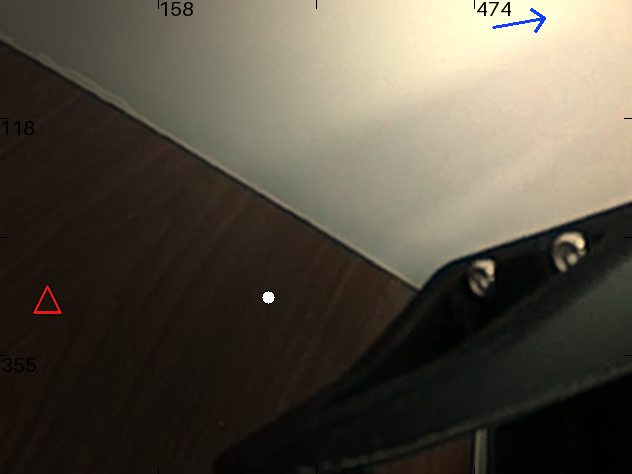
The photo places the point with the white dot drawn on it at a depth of 0.526 m.
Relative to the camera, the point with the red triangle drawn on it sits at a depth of 0.416 m.
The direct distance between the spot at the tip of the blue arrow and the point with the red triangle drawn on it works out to 0.445 m.
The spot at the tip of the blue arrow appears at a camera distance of 0.593 m.
